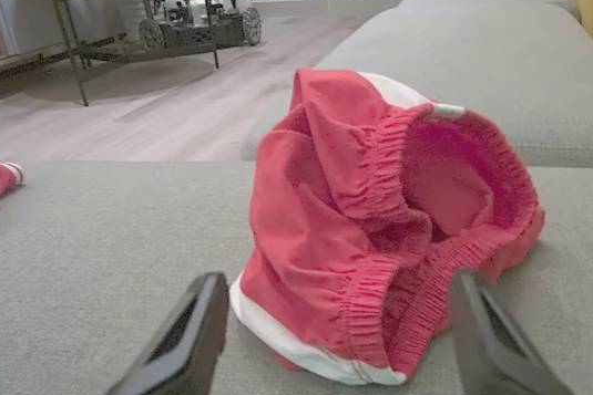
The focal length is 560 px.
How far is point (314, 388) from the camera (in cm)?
25.9
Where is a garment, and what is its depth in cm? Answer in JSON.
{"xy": [395, 203], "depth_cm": 24.8}
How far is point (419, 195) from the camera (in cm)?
27.9
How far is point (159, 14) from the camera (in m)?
3.030
